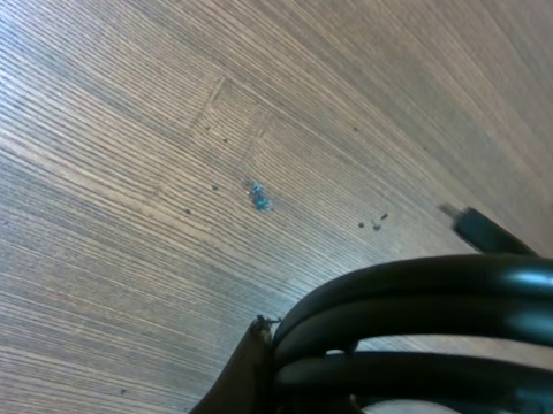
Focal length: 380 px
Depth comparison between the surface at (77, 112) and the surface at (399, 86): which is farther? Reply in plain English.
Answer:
Checking the surface at (77, 112) against the surface at (399, 86), the farther from the camera turns out to be the surface at (399, 86).
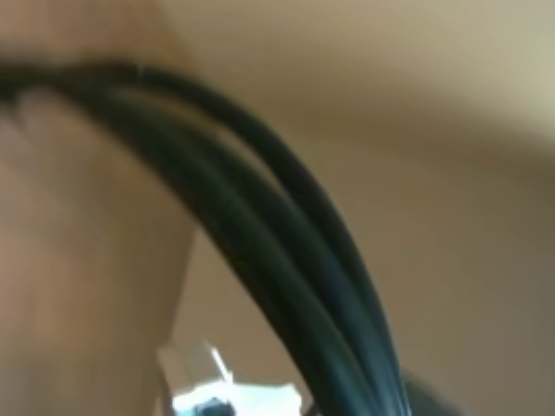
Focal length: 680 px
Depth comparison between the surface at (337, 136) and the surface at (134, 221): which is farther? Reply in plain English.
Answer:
Checking the surface at (337, 136) against the surface at (134, 221), the farther from the camera turns out to be the surface at (337, 136).
